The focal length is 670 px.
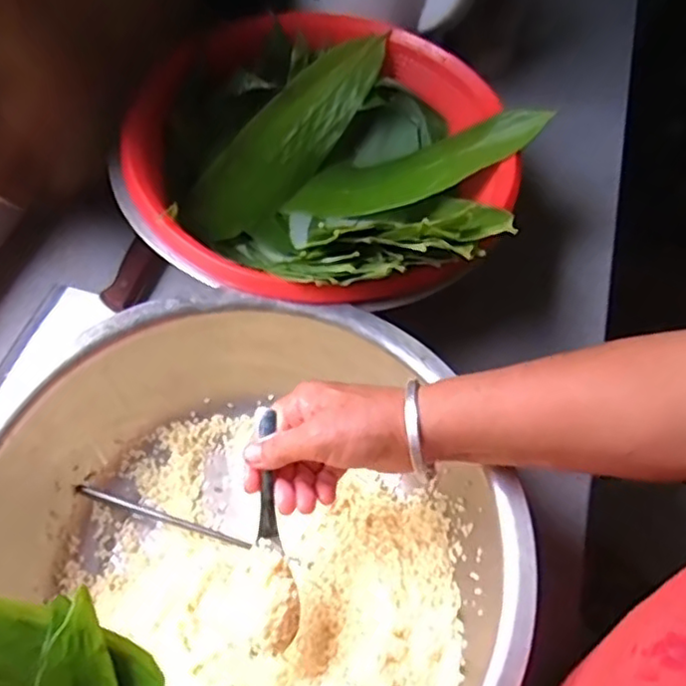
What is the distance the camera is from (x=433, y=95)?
666mm

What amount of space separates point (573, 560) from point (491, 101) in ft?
1.332

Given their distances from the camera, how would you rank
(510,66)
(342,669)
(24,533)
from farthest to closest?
(510,66)
(24,533)
(342,669)

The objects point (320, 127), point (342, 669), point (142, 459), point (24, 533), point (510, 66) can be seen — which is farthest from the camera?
point (510, 66)

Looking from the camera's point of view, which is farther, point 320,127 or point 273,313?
point 320,127

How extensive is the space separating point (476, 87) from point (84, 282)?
0.414m

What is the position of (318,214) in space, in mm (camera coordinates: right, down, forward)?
(-24, -124, 642)

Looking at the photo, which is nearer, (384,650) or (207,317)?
(384,650)

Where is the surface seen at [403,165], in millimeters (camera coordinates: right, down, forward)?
(61, -178, 672)

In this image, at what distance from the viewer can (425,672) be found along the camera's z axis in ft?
1.373

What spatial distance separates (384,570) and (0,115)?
1.411ft

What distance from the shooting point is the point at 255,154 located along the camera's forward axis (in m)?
0.658

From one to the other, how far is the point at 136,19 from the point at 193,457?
0.393 metres

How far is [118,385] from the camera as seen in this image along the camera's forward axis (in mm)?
509

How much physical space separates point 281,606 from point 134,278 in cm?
34.2

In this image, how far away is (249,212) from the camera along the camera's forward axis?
64.2 cm

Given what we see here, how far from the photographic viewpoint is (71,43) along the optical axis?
543 millimetres

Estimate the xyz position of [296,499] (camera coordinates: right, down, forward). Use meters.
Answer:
(-0.030, 0.099, 0.427)

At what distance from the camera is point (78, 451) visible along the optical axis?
0.508 meters

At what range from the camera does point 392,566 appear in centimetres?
47.9

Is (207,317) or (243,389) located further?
(243,389)

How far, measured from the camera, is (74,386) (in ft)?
1.576

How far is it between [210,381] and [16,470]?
15.8 cm
